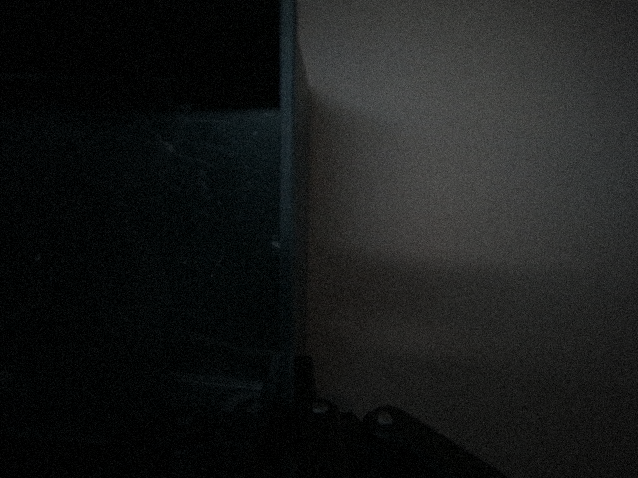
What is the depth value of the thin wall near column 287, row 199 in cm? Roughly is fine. 11 cm
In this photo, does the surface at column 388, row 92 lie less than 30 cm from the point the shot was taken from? yes
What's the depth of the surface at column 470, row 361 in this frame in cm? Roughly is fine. 22 cm
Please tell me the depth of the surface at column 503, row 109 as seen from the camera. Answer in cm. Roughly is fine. 20 cm
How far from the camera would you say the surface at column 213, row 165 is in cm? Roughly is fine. 20 cm
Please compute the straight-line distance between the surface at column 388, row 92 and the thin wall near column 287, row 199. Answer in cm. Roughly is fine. 13 cm
